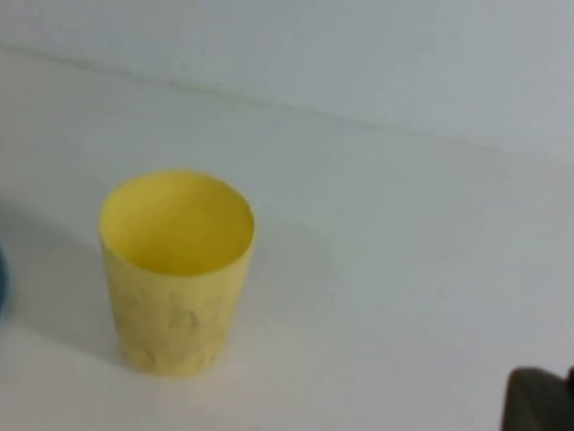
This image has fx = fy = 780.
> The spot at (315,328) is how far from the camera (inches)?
17.6 in.
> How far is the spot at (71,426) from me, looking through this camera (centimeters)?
37.9 cm.
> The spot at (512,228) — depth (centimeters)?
53.8 cm.
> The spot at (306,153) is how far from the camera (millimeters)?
570 mm.
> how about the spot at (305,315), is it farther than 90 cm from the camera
No.
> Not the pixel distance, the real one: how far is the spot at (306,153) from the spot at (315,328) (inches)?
6.5 in.
